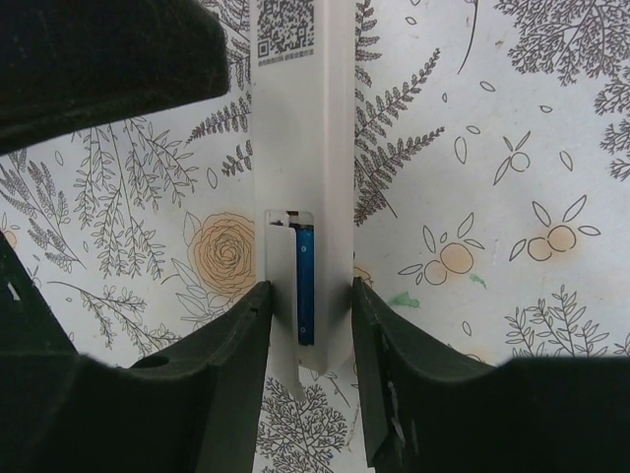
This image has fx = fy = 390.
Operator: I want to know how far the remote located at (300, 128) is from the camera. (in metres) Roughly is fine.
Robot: Maybe 0.13 metres.
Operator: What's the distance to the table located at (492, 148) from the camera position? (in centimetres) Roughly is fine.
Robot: I'd estimate 14 centimetres.
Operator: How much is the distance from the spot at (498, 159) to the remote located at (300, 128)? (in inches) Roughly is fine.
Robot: 3 inches or so.
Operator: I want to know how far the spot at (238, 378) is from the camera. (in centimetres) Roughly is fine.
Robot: The spot at (238, 378) sits about 9 centimetres away.
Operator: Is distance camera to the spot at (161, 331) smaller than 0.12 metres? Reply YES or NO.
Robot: NO.
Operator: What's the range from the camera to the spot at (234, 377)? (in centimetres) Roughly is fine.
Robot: I'd estimate 8 centimetres.
